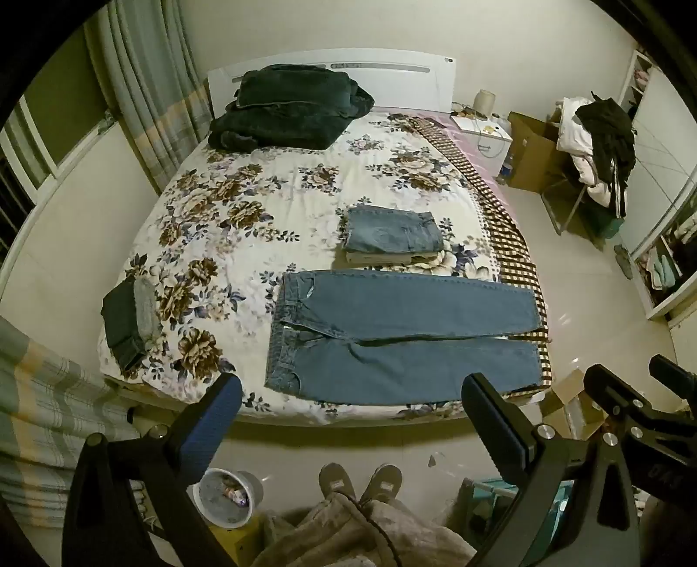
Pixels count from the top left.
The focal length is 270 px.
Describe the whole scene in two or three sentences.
A bedroom is seen from the foot of a bed covered with a floral sheet, with trousers laid flat and folded clothes placed on top. A dark, bulky pile of bedding rests near the white headboard, and patterned curtains hang on the left. Clothes, boxes and a cabinet fill the right side of the room.
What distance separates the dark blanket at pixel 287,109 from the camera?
About 116.0cm
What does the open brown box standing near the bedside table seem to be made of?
Brown cardboard
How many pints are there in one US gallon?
There are eight pints in one US gallon.
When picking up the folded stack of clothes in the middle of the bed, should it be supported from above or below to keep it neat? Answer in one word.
Below
